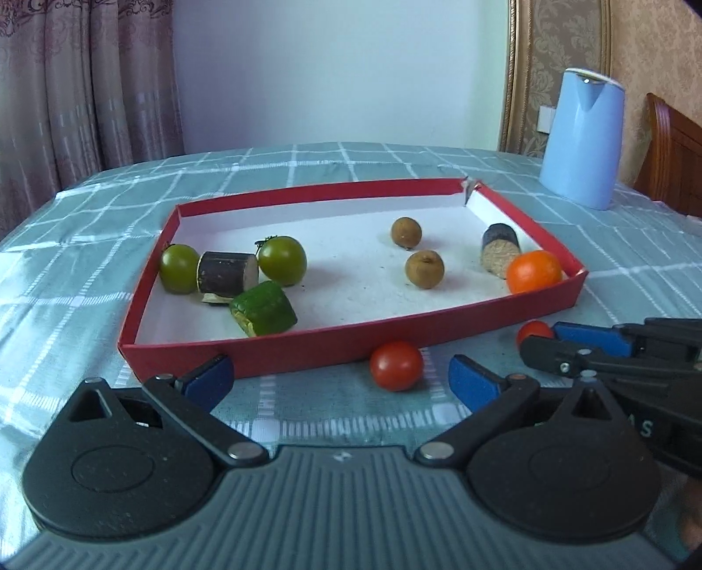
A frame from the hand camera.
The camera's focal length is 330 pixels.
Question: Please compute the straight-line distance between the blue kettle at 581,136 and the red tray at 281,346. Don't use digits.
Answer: Five hundred fifty-two millimetres

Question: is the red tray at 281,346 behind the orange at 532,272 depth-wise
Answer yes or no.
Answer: No

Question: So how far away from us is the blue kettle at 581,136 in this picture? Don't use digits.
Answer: Three hundred ninety-one millimetres

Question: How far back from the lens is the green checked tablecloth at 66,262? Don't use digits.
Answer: Two hundred fifty-eight millimetres

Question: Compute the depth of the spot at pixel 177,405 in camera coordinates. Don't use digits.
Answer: Seventy-five millimetres

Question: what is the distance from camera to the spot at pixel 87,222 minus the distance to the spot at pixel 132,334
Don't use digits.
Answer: One hundred eighty-four millimetres

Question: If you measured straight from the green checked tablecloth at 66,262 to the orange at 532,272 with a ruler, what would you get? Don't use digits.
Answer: Four hundred thirty-two millimetres

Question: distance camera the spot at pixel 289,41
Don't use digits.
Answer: Nine hundred twenty millimetres

